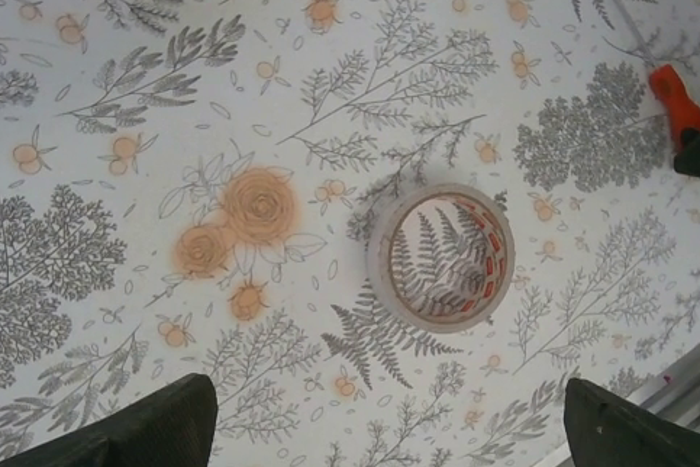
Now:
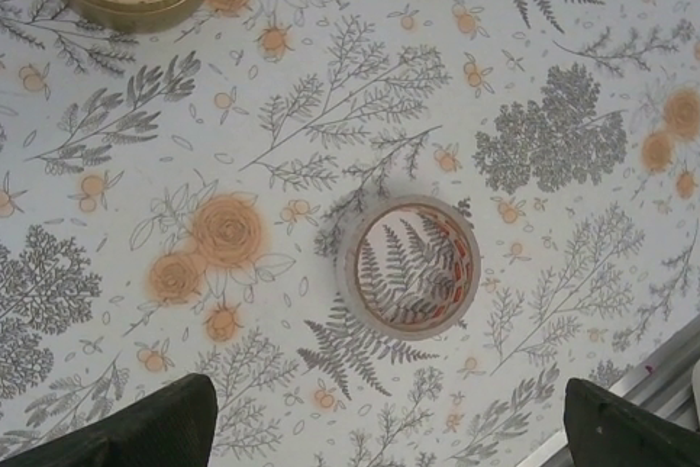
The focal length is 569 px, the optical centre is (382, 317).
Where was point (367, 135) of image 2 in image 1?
[409, 118]
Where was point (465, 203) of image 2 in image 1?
[502, 197]
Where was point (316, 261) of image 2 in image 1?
[348, 245]
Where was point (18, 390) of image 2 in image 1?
[32, 356]
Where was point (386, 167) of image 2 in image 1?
[425, 153]
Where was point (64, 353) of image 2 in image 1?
[83, 320]
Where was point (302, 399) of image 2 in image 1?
[322, 385]
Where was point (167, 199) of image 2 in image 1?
[200, 168]
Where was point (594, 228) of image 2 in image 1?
[627, 232]
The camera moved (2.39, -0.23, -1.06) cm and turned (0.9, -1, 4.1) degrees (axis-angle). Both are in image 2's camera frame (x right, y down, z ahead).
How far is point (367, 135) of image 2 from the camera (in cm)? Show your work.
Same point in image 1: (409, 118)
Lens distortion: small
Corrected for the turn = (409, 118) rotated by (-0.9, 1, -4.1) degrees = (405, 126)
Disparity in x = 405 - 367 = 38 px
Pixels from centre = 405 - 382 = 23 px
Depth = (focal length * move right - pixels from centre * move ahead) / disparity = (569 * 2.39 - 23 * (-1.06)) / 38 = (1359.91 - (-24.38)) / 38 = 1384.29 / 38 = 36.4 cm
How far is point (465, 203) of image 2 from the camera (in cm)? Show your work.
Same point in image 1: (502, 197)
Lens distortion: small
Corrected for the turn = (502, 197) rotated by (-0.9, 1, -4.1) degrees = (503, 197)
Disparity in x = 503 - 465 = 38 px
Pixels from centre = 503 - 382 = 121 px
Depth = (focal length * move right - pixels from centre * move ahead) / disparity = (569 * 2.39 - 121 * (-1.06)) / 38 = (1359.91 - (-128.26)) / 38 = 1488.17 / 38 = 39.2 cm
